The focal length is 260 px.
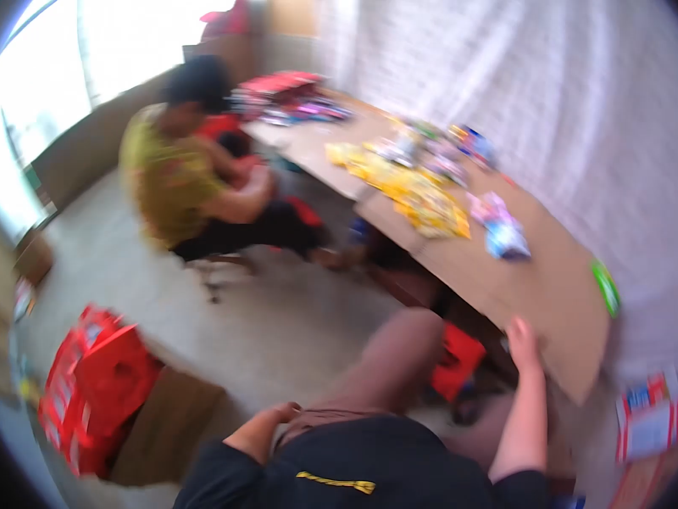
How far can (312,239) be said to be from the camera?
100.5 centimetres

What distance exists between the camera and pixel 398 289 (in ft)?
3.448

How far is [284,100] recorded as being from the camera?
1.144m

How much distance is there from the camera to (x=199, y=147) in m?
0.744

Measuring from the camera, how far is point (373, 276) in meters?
1.091

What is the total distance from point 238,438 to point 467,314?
903 millimetres

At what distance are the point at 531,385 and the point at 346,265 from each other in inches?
33.31

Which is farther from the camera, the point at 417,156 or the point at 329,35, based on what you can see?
the point at 329,35

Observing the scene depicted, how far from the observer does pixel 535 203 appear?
2.746ft

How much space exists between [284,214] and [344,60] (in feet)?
3.244

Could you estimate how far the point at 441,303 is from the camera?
98.1 cm

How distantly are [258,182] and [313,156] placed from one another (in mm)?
236

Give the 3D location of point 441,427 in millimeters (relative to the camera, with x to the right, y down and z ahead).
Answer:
(357, 626, 731)

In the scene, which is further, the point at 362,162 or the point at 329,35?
the point at 329,35

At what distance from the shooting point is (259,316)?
3.478 ft

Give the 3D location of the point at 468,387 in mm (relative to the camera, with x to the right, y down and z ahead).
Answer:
(457, 484, 762)

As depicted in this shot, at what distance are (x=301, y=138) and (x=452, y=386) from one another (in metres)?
1.137

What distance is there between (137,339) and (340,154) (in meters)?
0.925

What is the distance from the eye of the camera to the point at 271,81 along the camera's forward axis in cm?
120.1

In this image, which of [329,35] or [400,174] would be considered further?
[329,35]

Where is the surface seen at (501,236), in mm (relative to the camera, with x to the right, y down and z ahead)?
(500, -53, 691)
